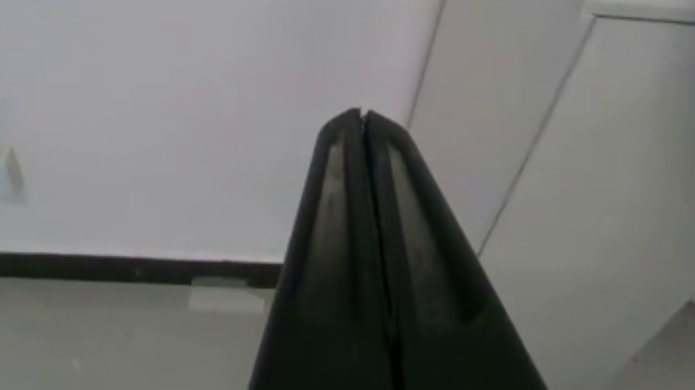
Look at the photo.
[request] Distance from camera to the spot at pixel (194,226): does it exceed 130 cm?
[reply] No
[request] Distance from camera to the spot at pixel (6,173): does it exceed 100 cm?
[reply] No
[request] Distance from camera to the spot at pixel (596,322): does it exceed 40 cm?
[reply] Yes
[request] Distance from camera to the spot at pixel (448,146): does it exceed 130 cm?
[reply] No
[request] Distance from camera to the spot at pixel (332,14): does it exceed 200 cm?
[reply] No
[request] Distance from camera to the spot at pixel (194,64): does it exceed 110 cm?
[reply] No
